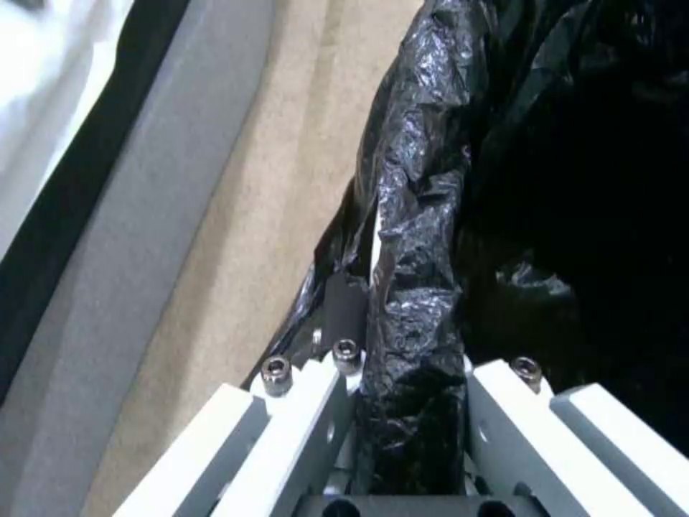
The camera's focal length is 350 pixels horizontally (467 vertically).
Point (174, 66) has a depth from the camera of 0.526 metres.
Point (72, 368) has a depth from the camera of 0.423 metres.
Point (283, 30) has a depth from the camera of 0.826 metres.
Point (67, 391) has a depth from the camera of 0.421 metres.
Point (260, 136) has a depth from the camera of 0.690 metres.
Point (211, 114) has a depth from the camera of 0.616 metres.
